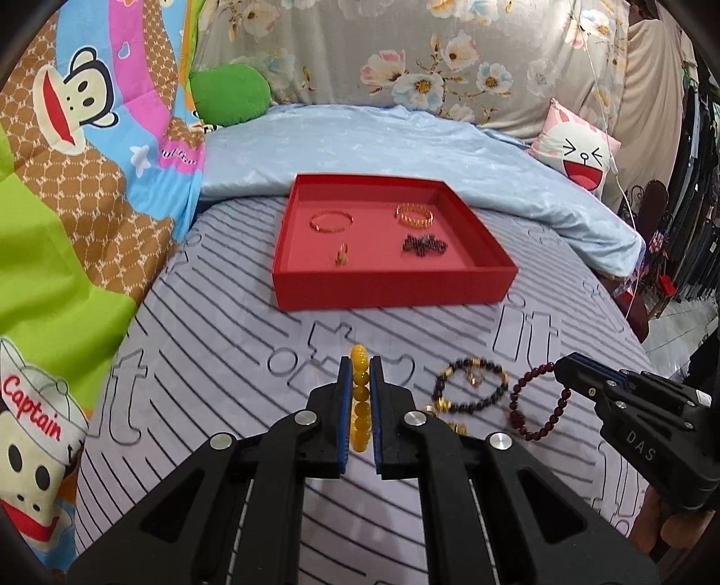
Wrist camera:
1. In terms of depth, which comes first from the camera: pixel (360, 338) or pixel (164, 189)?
pixel (360, 338)
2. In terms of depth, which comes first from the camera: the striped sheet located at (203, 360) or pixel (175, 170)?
striped sheet located at (203, 360)
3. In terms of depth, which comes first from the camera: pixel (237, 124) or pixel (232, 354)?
pixel (232, 354)
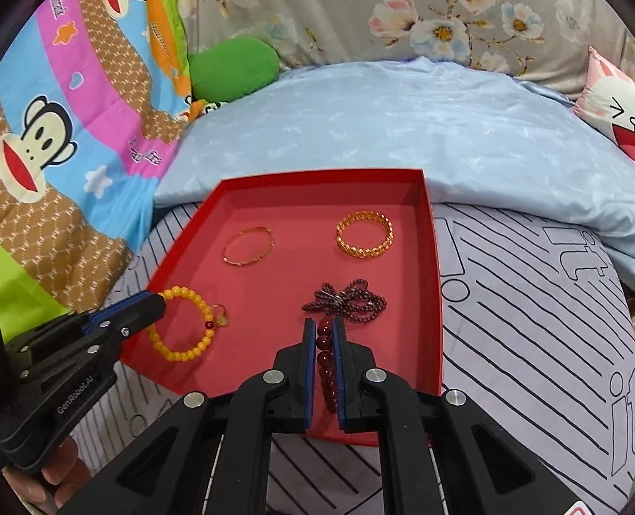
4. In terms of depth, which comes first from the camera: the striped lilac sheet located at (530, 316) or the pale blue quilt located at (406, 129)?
striped lilac sheet
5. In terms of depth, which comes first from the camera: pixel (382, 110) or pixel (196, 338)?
pixel (196, 338)
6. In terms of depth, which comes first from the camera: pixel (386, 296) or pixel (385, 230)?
pixel (386, 296)
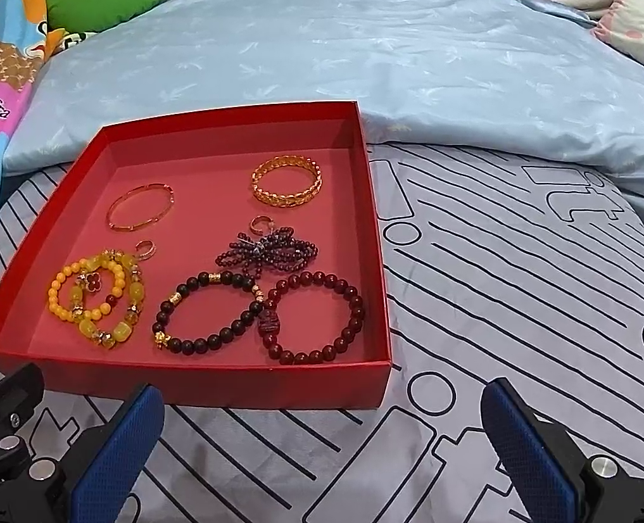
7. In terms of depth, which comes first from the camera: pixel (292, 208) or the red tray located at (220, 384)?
red tray located at (220, 384)
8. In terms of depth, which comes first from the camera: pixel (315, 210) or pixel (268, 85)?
pixel (315, 210)
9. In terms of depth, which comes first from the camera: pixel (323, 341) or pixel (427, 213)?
pixel (323, 341)
